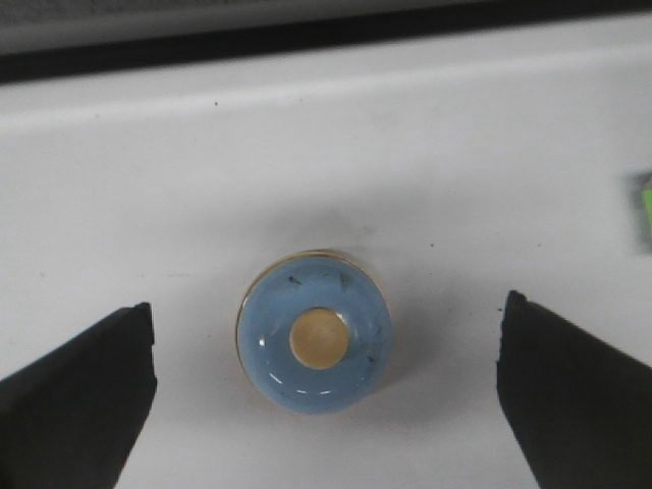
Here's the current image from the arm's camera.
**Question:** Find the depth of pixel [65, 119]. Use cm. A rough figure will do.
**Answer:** about 22 cm

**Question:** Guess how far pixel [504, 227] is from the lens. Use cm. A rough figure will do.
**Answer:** about 22 cm

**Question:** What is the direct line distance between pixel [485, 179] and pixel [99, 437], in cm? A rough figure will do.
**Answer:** about 19 cm

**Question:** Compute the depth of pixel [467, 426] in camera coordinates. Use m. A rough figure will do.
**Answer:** about 0.21 m

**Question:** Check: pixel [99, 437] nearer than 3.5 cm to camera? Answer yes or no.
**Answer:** no

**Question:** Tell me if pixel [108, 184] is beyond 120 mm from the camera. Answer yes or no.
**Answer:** yes

